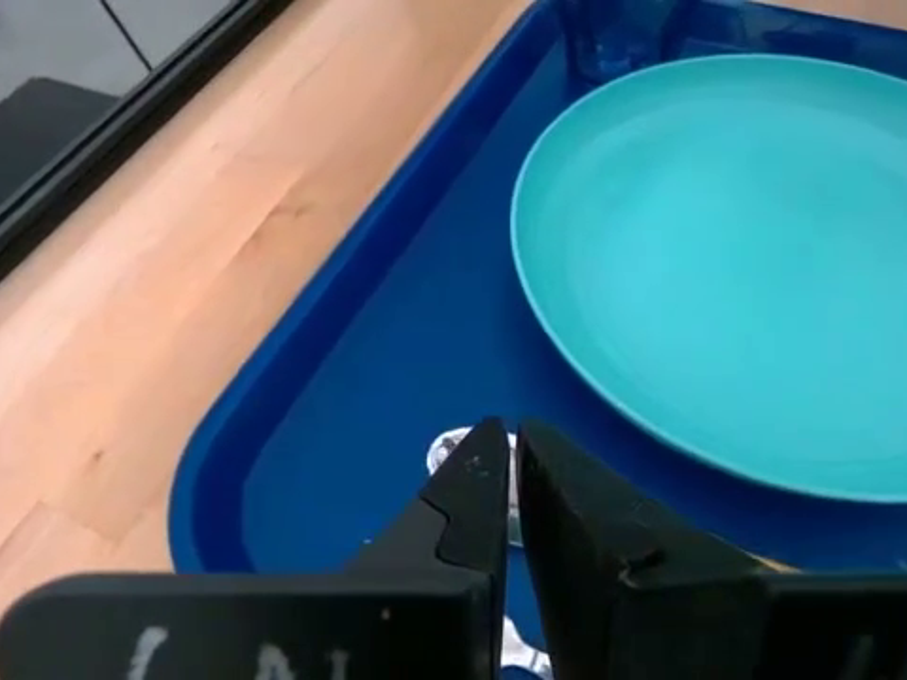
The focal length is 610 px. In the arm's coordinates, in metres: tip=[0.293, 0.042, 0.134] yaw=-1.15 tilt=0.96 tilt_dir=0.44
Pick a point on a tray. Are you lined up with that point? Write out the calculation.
Tray: pixel (405, 350)
Going straight down, the gripper lands at: (496, 614)
Offset right in the picture ≈ -0.038 m
Offset up in the picture ≈ 0.117 m
Picture right, in the arm's axes = (cos(yaw), sin(yaw)) = (cos(-1.15), sin(-1.15)) = (0.408, -0.913)
Picture up, in the arm's axes = (-sin(yaw), cos(yaw)) = (0.913, 0.408)
Move = offset right × picture right + offset up × picture up = -0.038 × (0.408, -0.913) + 0.117 × (0.913, 0.408) = (0.091, 0.082) m
Target = tip + move = (0.293, 0.042) + (0.091, 0.082) = (0.384, 0.124) m
Length of the move = √(0.091² + 0.082²) = 0.122 m
Lined up (within 0.02 m)? 0.122 ≥ 0.02, so no
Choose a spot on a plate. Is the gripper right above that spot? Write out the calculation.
Plate: pixel (783, 216)
Going straight down, the gripper lands at: (496, 614)
Offset right in the picture ≈ 0.152 m
Offset up in the picture ≈ 0.184 m
Picture right, in the arm's axes = (cos(yaw), sin(yaw)) = (cos(-1.15), sin(-1.15)) = (0.408, -0.913)
Picture up, in the arm's axes = (-sin(yaw), cos(yaw)) = (0.913, 0.408)
Move = offset right × picture right + offset up × picture up = 0.152 × (0.408, -0.913) + 0.184 × (0.913, 0.408) = (0.230, -0.064) m
Target = tip + move = (0.293, 0.042) + (0.230, -0.064) = (0.523, -0.022) m
Length of the move = √(0.230² + (-0.064)²) = 0.239 m
Lined up (within 0.02 m)? 0.239 ≥ 0.02, so no
